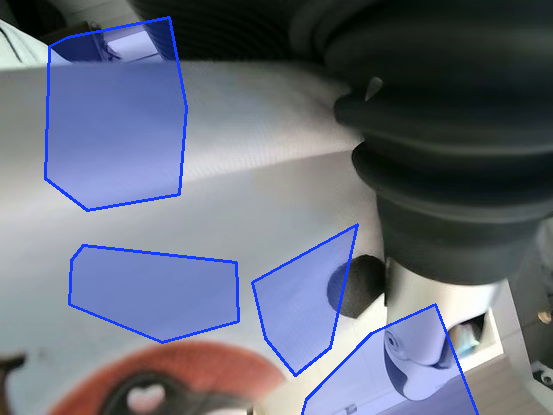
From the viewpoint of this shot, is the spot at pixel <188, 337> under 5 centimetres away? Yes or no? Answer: no
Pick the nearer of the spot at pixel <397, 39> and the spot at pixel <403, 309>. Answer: the spot at pixel <397, 39>
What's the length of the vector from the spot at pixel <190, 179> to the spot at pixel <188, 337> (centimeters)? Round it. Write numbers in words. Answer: four centimetres
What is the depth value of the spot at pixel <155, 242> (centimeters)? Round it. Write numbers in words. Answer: seven centimetres
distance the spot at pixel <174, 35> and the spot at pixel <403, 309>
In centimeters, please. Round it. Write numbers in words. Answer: nine centimetres
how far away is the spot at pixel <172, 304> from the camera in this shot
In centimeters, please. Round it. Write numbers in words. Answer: seven centimetres
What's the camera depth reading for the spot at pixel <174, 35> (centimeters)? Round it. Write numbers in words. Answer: six centimetres
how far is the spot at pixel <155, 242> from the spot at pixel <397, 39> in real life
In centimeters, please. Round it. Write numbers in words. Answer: six centimetres
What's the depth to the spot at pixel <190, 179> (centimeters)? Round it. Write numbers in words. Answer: six centimetres
